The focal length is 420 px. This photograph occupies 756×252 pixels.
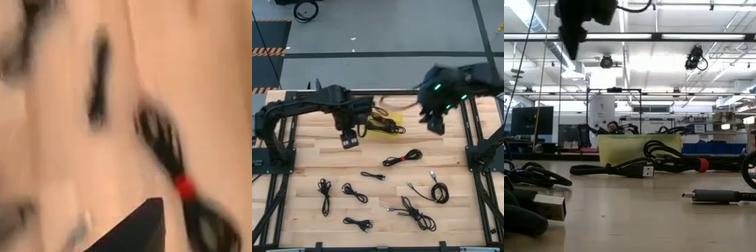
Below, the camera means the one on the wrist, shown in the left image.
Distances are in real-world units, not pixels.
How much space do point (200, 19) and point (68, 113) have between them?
18.7 cm

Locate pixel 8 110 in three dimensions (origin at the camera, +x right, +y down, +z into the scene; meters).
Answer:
(-0.136, -0.018, 0.517)

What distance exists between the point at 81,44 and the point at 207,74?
0.16 meters

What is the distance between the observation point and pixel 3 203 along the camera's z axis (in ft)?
1.63

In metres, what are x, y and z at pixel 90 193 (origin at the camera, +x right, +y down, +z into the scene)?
(-0.038, 0.076, 0.473)

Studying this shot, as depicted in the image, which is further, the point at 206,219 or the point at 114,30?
the point at 114,30

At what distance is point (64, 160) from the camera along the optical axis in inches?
19.20

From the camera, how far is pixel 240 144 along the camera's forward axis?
0.44m

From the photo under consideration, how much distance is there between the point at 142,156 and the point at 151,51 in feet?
0.40

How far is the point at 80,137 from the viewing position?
0.49 meters

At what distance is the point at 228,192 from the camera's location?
436mm

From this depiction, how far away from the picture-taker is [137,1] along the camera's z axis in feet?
1.65

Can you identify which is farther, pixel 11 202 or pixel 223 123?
pixel 11 202

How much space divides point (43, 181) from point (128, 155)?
0.10 metres

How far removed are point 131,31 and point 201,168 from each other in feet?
0.59

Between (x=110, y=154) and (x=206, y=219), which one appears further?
(x=110, y=154)

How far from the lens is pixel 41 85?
0.51 m

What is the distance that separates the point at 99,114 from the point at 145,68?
0.245 ft

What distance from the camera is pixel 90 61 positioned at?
0.50 meters

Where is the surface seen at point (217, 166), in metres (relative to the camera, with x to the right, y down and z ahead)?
(0.101, 0.044, 0.443)

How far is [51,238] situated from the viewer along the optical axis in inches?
18.68
